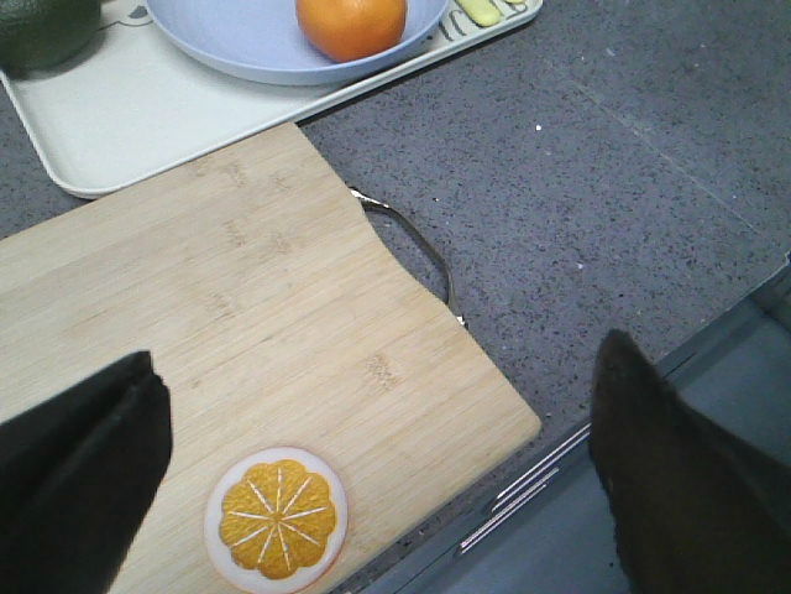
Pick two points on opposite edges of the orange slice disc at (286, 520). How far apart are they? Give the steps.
Actual size: about 5.7 cm
Edges: (205, 520), (346, 520)
Size in pixels = 346 - 205 = 141 px
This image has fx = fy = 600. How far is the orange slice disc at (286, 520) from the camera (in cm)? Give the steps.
Distance from the camera = focal length * actual size / size in pixels = 600 * 5.7 / 141 = 24.3 cm
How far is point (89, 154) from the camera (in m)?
0.379
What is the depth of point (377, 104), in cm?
41.8
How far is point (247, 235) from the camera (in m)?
0.333
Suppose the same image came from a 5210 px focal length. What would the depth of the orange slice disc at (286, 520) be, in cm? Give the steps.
Distance from the camera = focal length * actual size / size in pixels = 5210 * 5.7 / 141 = 210.6 cm
